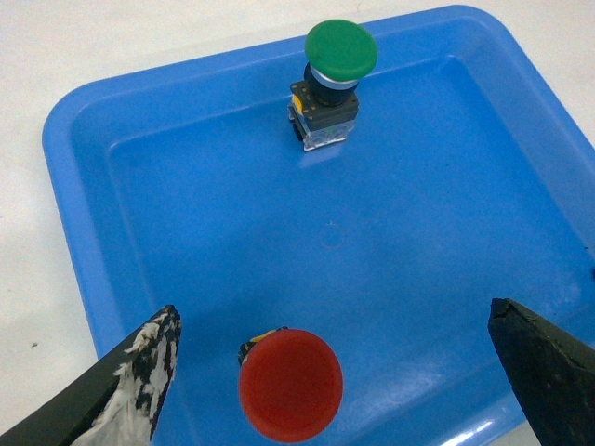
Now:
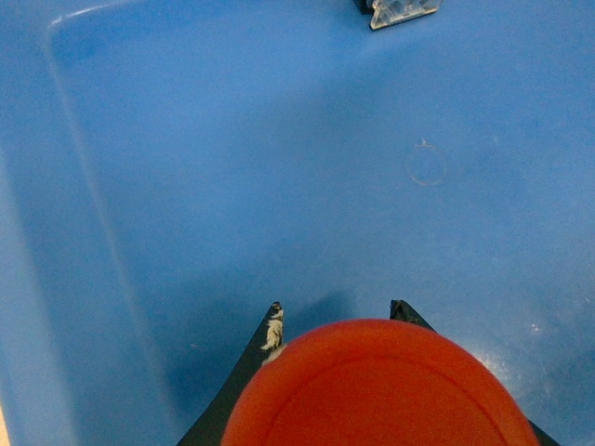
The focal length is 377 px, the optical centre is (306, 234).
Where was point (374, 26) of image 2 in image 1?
[305, 149]
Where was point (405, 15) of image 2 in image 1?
[325, 142]
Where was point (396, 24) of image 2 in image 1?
[319, 148]
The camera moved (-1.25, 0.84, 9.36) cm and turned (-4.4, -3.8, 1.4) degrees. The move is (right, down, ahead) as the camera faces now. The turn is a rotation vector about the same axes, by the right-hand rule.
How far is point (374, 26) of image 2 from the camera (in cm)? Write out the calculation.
In image 1: (305, 149)
Lens distortion: small
Without the rotation = (305, 149) rotated by (4.4, 3.8, -1.4) degrees = (328, 118)
Shift in y = 118 - 26 = 92 px
Pixels from centre = 118 - 234 = -116 px
Depth = (focal length * move down - pixels from centre * move ahead) / shift = (377 * 0.84 - (-116) * 9.36) / 92 = (316.68 - (-1085.76)) / 92 = 1402.44 / 92 = 15.2 cm
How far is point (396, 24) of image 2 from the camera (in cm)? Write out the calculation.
In image 1: (319, 148)
Lens distortion: small
Without the rotation = (319, 148) rotated by (4.4, 3.8, -1.4) degrees = (342, 116)
Shift in y = 116 - 24 = 92 px
Pixels from centre = 116 - 234 = -118 px
Depth = (focal length * move down - pixels from centre * move ahead) / shift = (377 * 0.84 - (-118) * 9.36) / 92 = (316.68 - (-1104.48)) / 92 = 1421.16 / 92 = 15.4 cm
